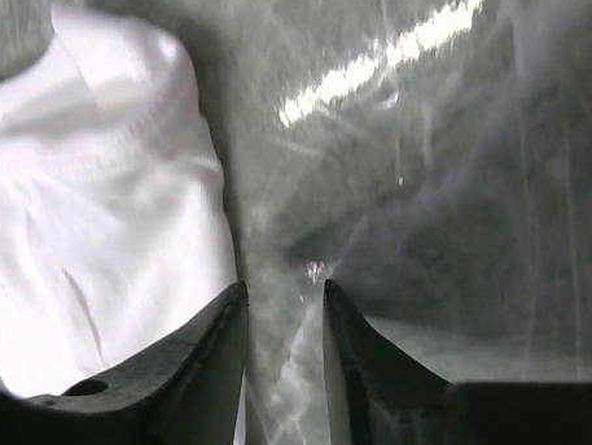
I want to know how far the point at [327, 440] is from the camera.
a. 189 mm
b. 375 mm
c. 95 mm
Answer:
a.
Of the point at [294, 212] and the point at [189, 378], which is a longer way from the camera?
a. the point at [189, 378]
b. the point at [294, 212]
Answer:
b.
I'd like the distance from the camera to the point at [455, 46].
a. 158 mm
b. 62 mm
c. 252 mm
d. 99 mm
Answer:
d.
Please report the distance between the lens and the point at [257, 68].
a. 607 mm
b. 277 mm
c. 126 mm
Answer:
c.
